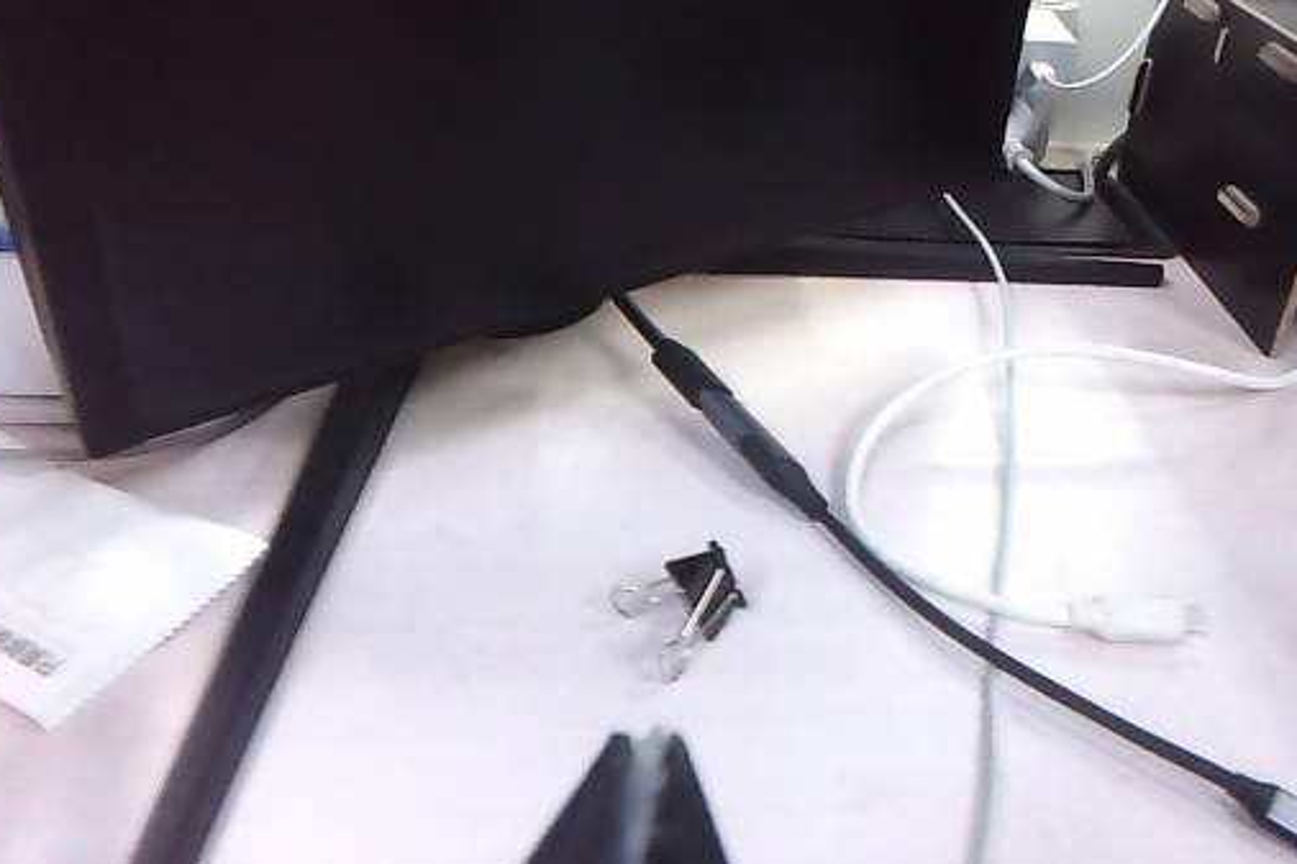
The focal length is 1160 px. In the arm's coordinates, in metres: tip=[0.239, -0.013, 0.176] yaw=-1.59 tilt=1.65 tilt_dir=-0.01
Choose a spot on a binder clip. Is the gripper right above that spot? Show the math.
Binder clip: pixel (706, 585)
Where the gripper would land: below the picture
Gap right in the picture ≈ 0.001 m
Gap up in the picture ≈ 0.187 m
Picture right, in the arm's axes = (cos(yaw), sin(yaw)) = (cos(-1.59), sin(-1.59)) = (-0.019, -1.000)
Picture up, in the arm's axes = (-sin(yaw), cos(yaw)) = (1.000, -0.019)
Move = gap right · picture right + gap up · picture up = 0.001 · (-0.019, -1.000) + 0.187 · (1.000, -0.019) = (0.187, -0.005) m
Target = tip + move = (0.239, -0.013) + (0.187, -0.005) = (0.426, -0.018) m
Length of the move = √(0.187² + (-0.005)²) = 0.187 m
Lined up (within 0.02 m)? 0.187 ≥ 0.02, so no
